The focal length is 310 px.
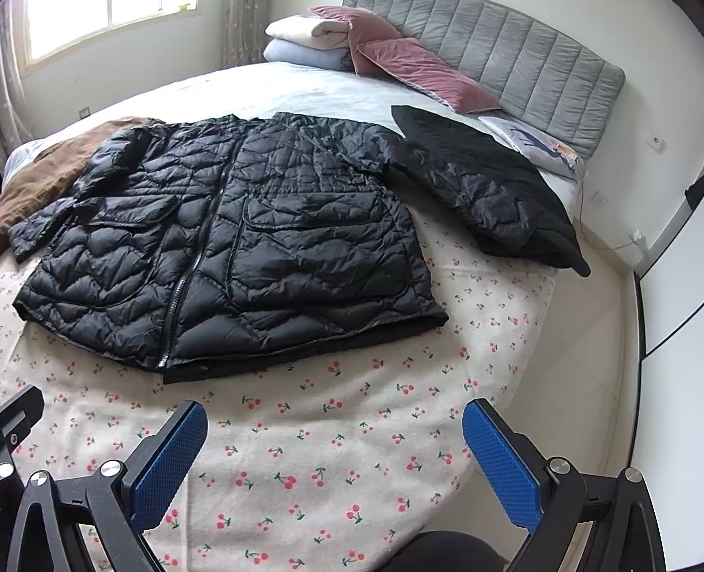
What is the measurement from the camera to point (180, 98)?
2.980 feet

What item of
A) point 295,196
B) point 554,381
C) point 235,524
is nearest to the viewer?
point 235,524

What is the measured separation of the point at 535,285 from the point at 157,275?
22.43 inches

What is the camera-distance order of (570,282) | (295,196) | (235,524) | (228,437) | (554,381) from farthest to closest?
(570,282) → (554,381) → (295,196) → (228,437) → (235,524)

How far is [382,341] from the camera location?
337mm

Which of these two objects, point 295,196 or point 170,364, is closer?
point 170,364

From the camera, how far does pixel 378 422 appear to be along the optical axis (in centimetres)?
28.4

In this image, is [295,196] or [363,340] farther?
[295,196]

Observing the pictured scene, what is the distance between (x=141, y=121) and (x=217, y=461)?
2.881 ft

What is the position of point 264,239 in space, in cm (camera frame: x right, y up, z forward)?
(-10.4, 5.7, 35.4)

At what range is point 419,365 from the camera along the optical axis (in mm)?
335

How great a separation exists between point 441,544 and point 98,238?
524 millimetres

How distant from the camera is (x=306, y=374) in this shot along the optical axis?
0.991ft

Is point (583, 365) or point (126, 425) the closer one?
point (126, 425)

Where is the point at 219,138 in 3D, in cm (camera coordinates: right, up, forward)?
(-27.6, 32.0, 55.6)

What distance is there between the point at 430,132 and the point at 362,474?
2.565 feet

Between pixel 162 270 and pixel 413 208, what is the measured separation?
414 mm

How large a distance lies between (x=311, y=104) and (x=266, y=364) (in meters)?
0.92

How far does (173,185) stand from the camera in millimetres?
417

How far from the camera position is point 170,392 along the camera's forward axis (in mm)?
253

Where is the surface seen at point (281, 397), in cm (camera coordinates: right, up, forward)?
(-6.8, -10.8, 28.1)

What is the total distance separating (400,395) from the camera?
0.31 meters

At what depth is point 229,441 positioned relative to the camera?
0.24 m
